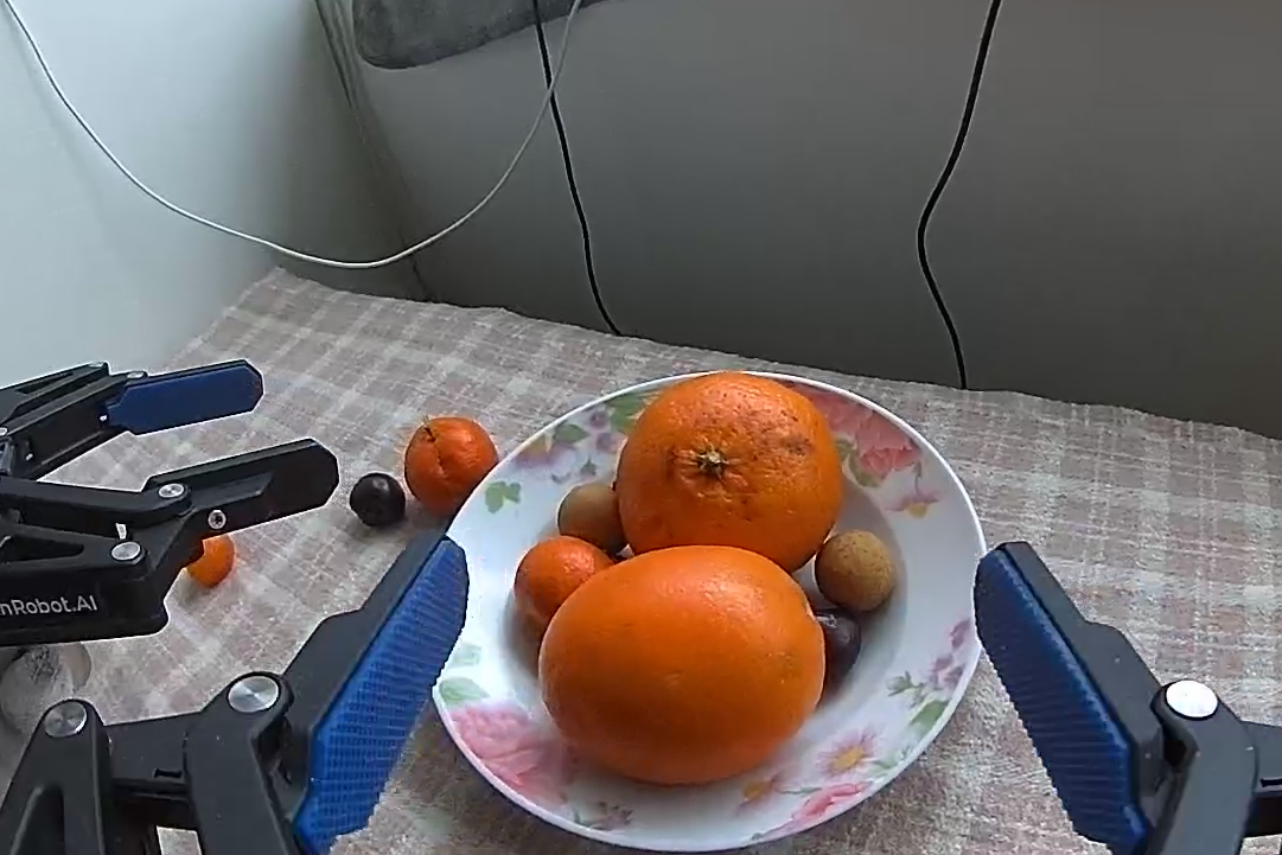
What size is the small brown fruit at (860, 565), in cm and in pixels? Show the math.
True size ~ 2.4 cm
Edge pixels: (831, 602), (880, 541)
Size in pixels = sqrt((880 - 831)**2 + (602 - 541)**2) = 78 px
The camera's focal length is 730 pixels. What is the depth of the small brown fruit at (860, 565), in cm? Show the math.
Depth = focal length * true size / size in pixels = 730 * 2.4 / 78 = 22.5 cm
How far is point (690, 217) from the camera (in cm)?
46.4
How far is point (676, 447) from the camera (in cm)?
21.8
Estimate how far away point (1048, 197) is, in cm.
35.8
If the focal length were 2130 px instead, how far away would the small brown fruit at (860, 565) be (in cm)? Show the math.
Depth = focal length * true size / size in pixels = 2130 * 2.4 / 78 = 65.5 cm
